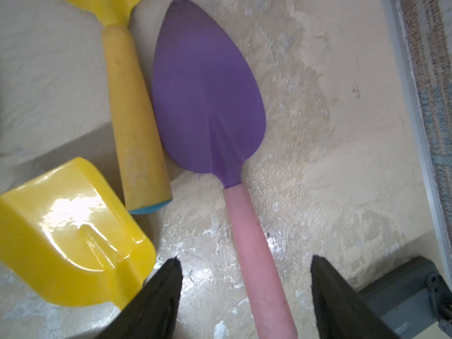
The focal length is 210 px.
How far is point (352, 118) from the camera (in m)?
0.17
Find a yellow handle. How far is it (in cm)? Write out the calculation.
Pixel: (140, 153)
Edge pixels: (119, 25), (149, 207)
Span in pixels = sqrt((149 - 119)**2 + (207 - 25)**2) = 184 px
Actual span ~ 10.4 cm
Depth = focal length * actual span / span in pixels = 210 * 10.4 / 184 = 11.9 cm
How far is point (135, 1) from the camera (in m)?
0.13
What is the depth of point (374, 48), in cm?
17.5
